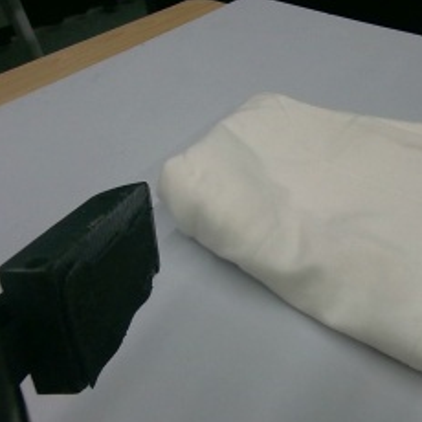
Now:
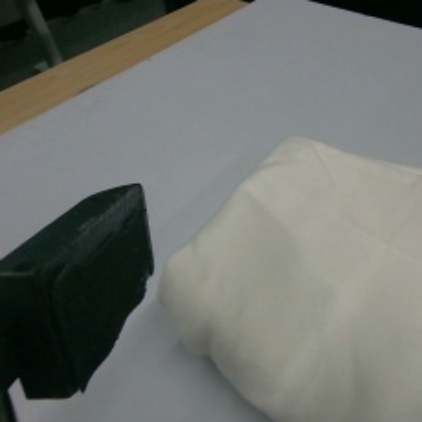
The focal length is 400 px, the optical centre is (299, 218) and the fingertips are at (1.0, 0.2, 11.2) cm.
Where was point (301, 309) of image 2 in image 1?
[266, 201]
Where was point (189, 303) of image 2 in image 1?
[181, 189]
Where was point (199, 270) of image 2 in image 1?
[188, 169]
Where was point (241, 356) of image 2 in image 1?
[221, 232]
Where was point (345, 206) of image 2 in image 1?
[300, 137]
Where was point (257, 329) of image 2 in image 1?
[233, 210]
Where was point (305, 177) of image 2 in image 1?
[270, 117]
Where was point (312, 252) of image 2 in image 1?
[275, 167]
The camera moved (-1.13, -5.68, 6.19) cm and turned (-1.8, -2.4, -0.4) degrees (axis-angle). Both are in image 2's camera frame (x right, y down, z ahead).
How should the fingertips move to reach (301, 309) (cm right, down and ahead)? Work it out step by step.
Match in image 1: (266, 201)
Lens distortion: small
With the camera's turn undone = (266, 201) rotated by (1.8, 2.4, 0.4) degrees = (283, 188)
Parallax in y = 188 - 309 = -121 px
Pixels from centre = 188 - 218 = -30 px
Depth = (focal length * move down - pixels from centre * move ahead) / parallax = (400 * (-5.68) - (-30) * 6.19) / (-121) = (-2272 - (-185.7)) / (-121) = -2086.3 / (-121) = 17.2 cm
Right of the camera = (x - centre x) * depth / focal length = (301 - 299) * 17.2 / 400 = 0.1 cm
Down from the camera = (y - centre y) * depth / focal length = (309 - 218) * 17.2 / 400 = 3.9 cm
Offset = (right, down, depth) - fingertips = (0.1, 3.9, 17.2) - (1.0, 0.2, 11.2) = (-0.9, 3.7, 6.0) cm
Would the fingertips close on that exact spot? no
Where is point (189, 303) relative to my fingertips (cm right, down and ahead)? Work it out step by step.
Match in image 1: (181, 189)
Lens distortion: small
With the camera's turn undone = (181, 189) rotated by (1.8, 2.4, 0.4) degrees = (199, 176)
Parallax in y = 176 - 303 = -127 px
Pixels from centre = 176 - 218 = -42 px
Depth = (focal length * move down - pixels from centre * move ahead) / parallax = (400 * (-5.68) - (-42) * 6.19) / (-127) = (-2272 - (-259.98)) / (-127) = -2012.02 / (-127) = 15.8 cm
Right of the camera = (x - centre x) * depth / focal length = (189 - 299) * 15.8 / 400 = -4.3 cm
Down from the camera = (y - centre y) * depth / focal length = (303 - 218) * 15.8 / 400 = 3.4 cm
Offset = (right, down, depth) - fingertips = (-4.3, 3.4, 15.8) - (1.0, 0.2, 11.2) = (-5.3, 3.2, 4.6) cm
Would the fingertips close on that exact spot? no
